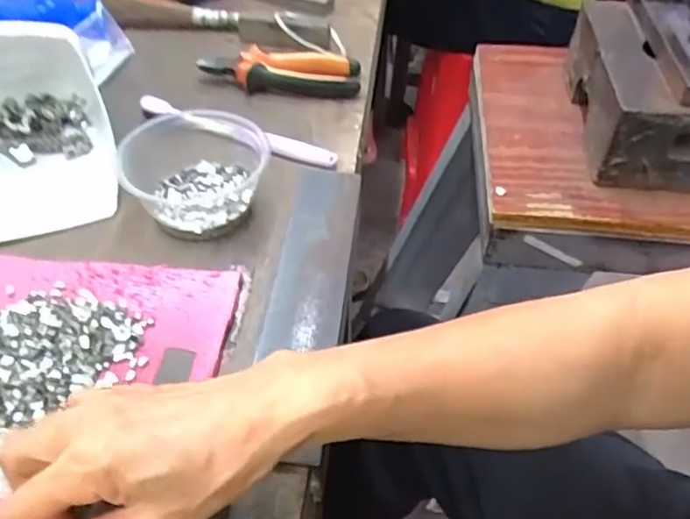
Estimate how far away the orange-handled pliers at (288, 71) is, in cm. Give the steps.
Opposite edges: (196, 65), (359, 74)
Actual size across the line of sight ≈ 15.8 cm
Apparent size = √((359 - 196)² + (74 - 65)²) = 163 px
Focal length ≈ 630 px
Distance = focal length × actual size / apparent size = 630 × 15.8 / 163 = 61.1 cm
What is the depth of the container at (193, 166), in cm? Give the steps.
Opposite edges: (116, 158), (269, 158)
Actual size across the line of sight ≈ 11.6 cm
Apparent size = 269 - 116 = 153 px
Distance = focal length × actual size / apparent size = 630 × 11.6 / 153 = 47.8 cm
